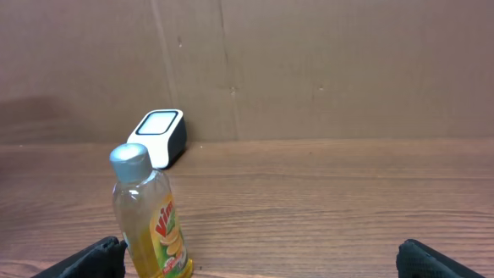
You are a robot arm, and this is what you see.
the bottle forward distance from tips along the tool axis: 128 mm
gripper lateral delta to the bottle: Left 110 mm
